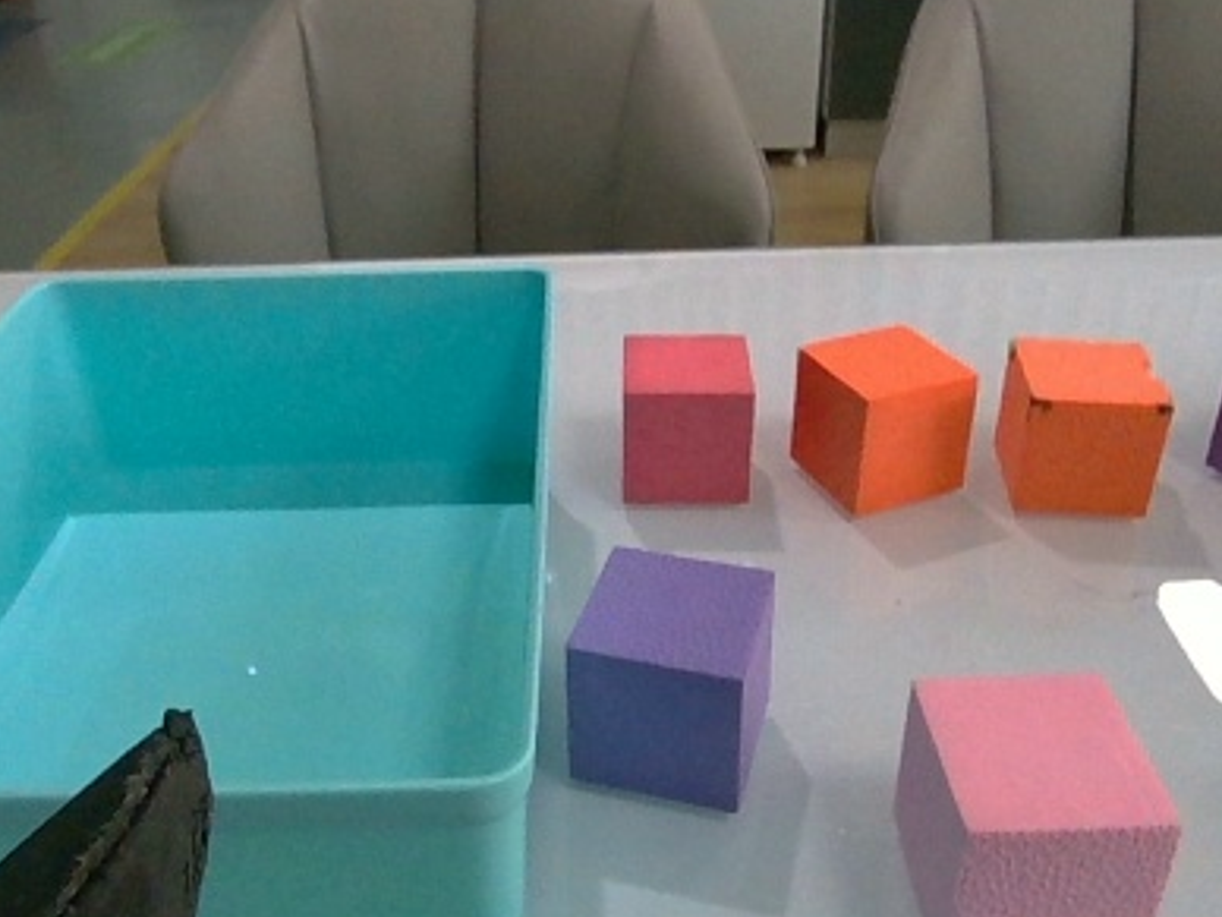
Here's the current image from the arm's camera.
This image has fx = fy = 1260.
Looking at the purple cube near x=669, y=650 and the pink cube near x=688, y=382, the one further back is the pink cube.
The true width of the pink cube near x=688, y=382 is 2.3 in.
